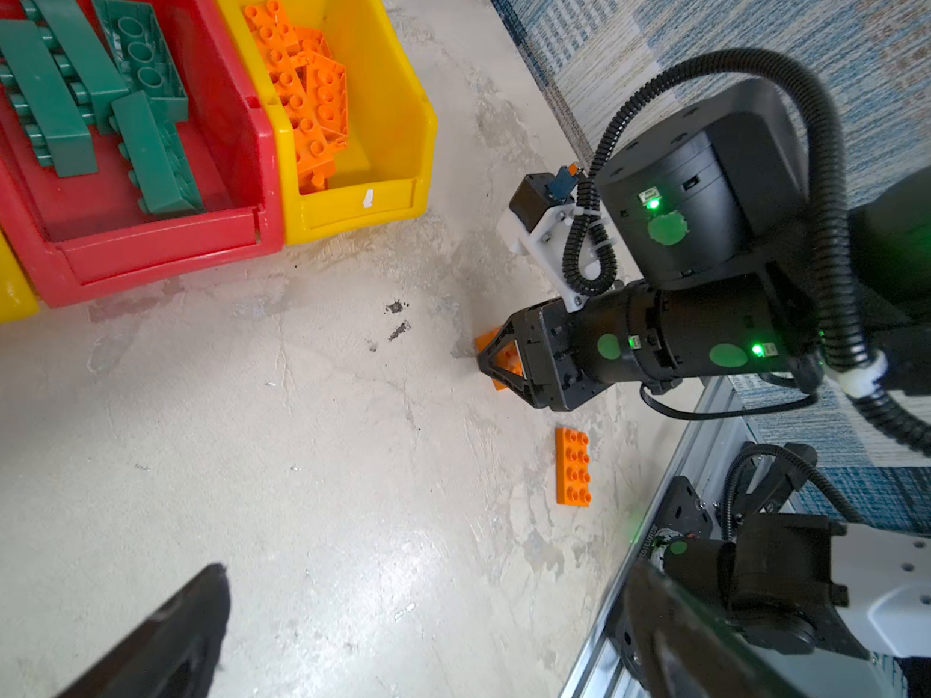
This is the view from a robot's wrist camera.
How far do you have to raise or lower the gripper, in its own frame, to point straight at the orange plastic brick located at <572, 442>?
Shift 15.4cm down.
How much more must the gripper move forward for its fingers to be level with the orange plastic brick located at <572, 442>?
Still 23.7cm.
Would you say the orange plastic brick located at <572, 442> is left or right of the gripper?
That's right.
